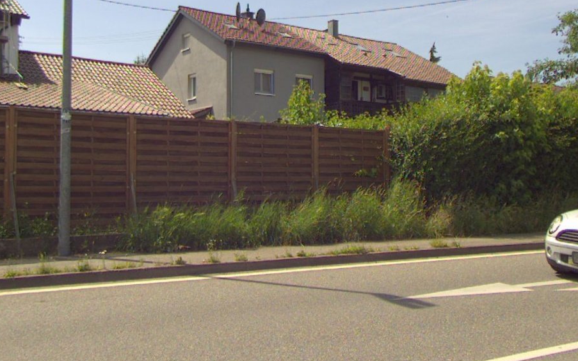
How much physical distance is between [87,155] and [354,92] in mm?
29864

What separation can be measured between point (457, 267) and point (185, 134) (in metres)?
4.70

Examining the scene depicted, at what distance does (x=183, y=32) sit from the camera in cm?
3571

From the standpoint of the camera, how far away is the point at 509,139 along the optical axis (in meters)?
13.8

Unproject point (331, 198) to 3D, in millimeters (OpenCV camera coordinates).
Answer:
(731, 305, 11352)

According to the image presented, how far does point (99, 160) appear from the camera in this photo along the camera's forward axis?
958 cm

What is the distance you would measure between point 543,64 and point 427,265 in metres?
13.6

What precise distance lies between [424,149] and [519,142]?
2.33 meters

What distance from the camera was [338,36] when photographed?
41069 mm

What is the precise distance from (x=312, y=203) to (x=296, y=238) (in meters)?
0.68

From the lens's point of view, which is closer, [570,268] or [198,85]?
[570,268]

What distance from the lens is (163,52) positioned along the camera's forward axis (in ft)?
122

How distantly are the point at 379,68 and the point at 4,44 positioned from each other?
69.4 ft

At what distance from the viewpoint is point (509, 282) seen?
25.8 feet

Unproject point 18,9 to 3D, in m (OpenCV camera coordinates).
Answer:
(-10.57, -6.41, 23.62)

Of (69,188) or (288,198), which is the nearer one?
(69,188)

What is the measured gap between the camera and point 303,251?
913cm

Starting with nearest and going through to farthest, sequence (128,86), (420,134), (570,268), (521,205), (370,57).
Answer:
(570,268) < (420,134) < (521,205) < (128,86) < (370,57)

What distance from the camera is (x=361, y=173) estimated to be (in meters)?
13.0

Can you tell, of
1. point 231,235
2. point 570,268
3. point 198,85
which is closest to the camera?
point 570,268

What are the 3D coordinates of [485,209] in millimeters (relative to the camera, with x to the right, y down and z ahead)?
(4066, 569, 13617)

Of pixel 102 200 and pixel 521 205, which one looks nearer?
pixel 102 200

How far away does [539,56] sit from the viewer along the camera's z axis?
20329mm
